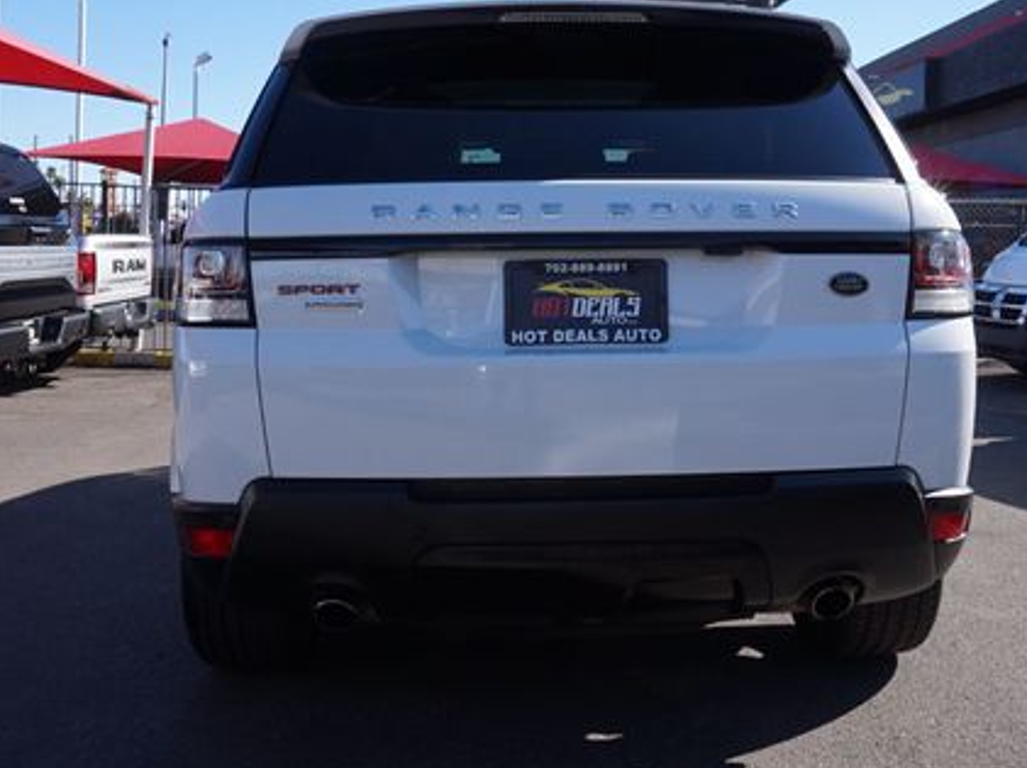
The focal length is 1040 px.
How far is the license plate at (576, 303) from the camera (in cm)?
198.0
